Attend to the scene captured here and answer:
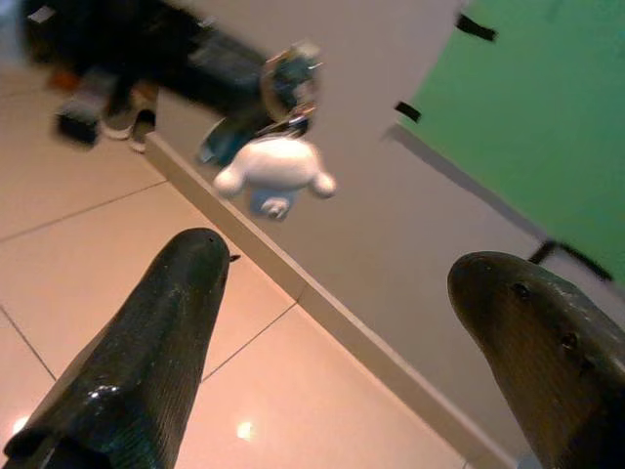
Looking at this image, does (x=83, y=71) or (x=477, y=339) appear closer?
(x=477, y=339)

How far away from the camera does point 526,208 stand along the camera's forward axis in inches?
23.92

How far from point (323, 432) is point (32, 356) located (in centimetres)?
60.8

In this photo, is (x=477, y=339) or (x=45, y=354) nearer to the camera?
(x=477, y=339)

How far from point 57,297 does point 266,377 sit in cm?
49.2

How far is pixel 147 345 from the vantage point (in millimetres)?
59

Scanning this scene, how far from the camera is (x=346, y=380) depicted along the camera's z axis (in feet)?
3.052

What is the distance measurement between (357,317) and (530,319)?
2.961 ft

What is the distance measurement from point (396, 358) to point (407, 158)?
474 millimetres

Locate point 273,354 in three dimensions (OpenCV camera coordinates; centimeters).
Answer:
(-8.5, 28.9, 92.3)

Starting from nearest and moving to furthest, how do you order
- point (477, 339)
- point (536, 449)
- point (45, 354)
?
point (536, 449), point (477, 339), point (45, 354)

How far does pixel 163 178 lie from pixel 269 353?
0.644 metres

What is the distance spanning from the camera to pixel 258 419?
818 millimetres

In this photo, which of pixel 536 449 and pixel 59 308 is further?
pixel 59 308

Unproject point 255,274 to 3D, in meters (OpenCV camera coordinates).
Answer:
(-0.148, 0.117, 1.065)

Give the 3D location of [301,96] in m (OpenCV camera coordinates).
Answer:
(-0.004, -0.058, 0.170)

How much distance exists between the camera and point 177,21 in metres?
0.151

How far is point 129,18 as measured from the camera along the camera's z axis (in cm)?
14.0

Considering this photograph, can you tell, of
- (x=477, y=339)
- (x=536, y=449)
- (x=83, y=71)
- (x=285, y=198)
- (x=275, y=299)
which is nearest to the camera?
(x=536, y=449)

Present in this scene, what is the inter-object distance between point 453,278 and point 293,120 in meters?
0.103

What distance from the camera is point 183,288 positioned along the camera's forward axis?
0.235 ft

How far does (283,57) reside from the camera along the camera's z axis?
0.532 ft

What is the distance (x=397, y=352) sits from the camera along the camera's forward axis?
2.988 ft
